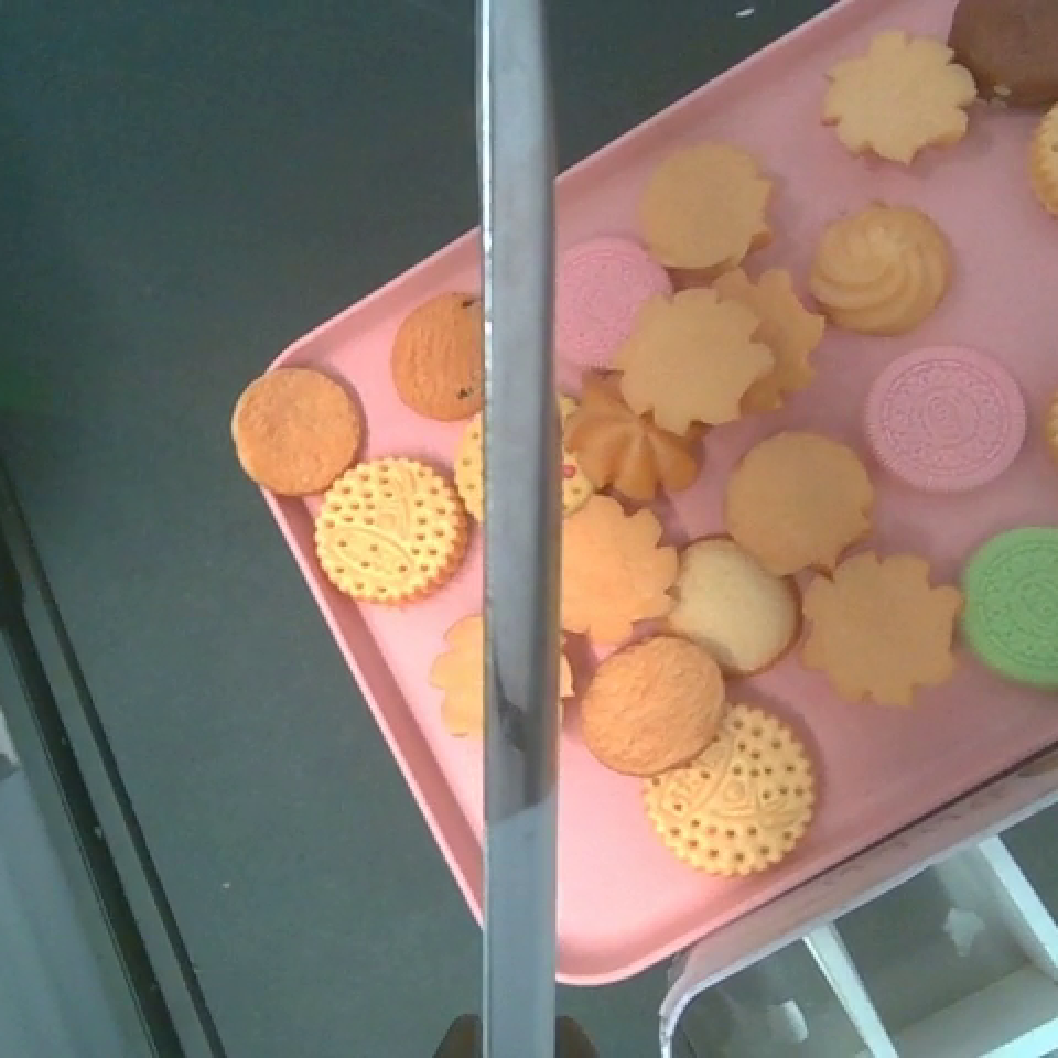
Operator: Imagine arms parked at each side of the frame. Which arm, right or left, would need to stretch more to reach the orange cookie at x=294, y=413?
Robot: Right
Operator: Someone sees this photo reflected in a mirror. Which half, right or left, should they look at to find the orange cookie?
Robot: Right
